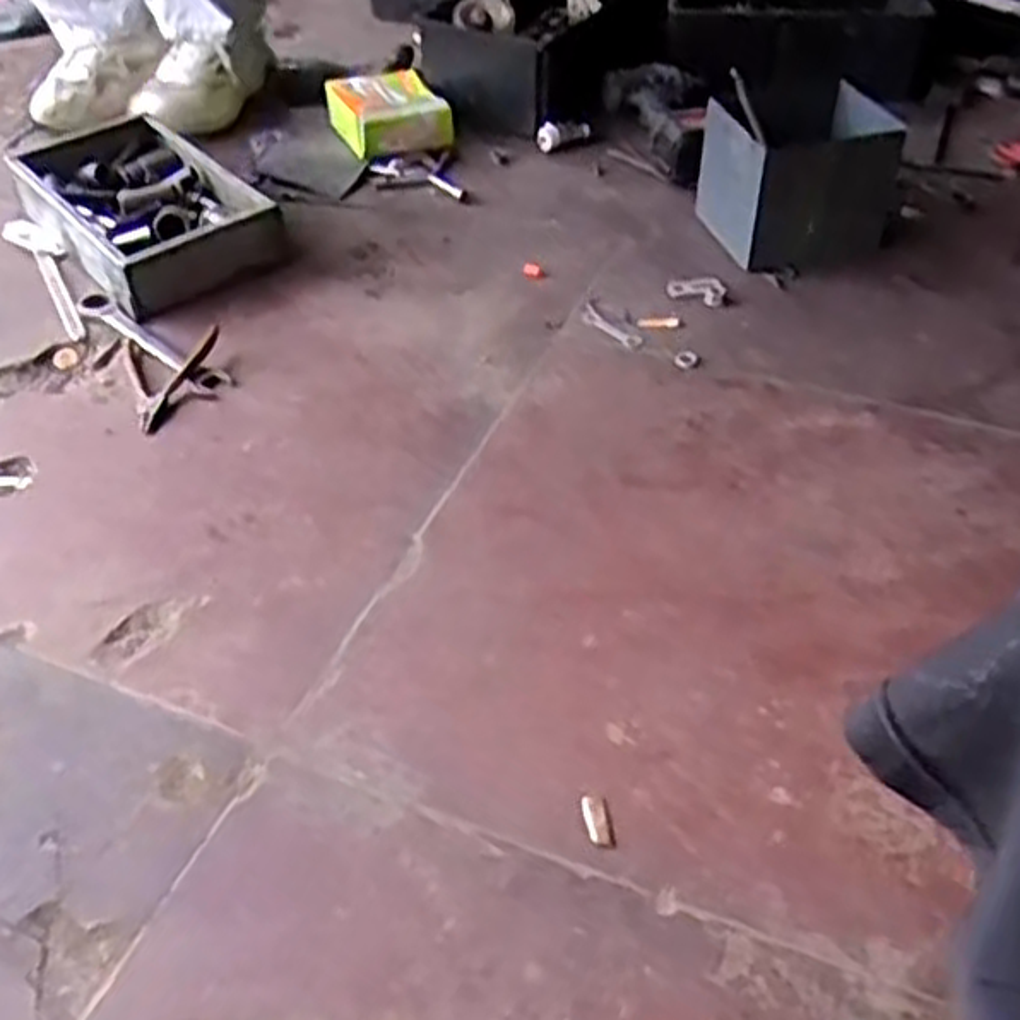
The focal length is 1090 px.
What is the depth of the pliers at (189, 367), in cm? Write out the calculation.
Edges: (122, 348), (219, 331)
Real size across the line of sight: about 10.2 cm
Apparent size = sqrt((219 - 122)^2 + (348 - 331)^2) = 98 px
Depth = focal length * real size / apparent size = 1090 * 10.2 / 98 = 113.4 cm
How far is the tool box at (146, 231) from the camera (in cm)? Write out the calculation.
Edges: (6, 155), (286, 253)
Real size across the line of sight: about 36.5 cm
Apparent size = sqrt((286 - 6)^2 + (253 - 155)^2) = 297 px
Depth = focal length * real size / apparent size = 1090 * 36.5 / 297 = 134.0 cm
